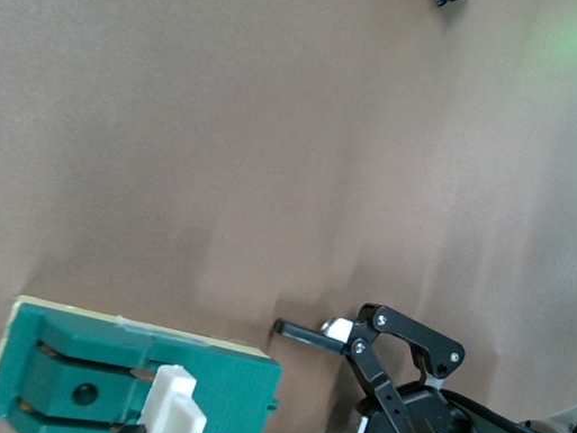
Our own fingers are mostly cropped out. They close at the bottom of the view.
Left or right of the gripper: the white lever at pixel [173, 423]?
Left.
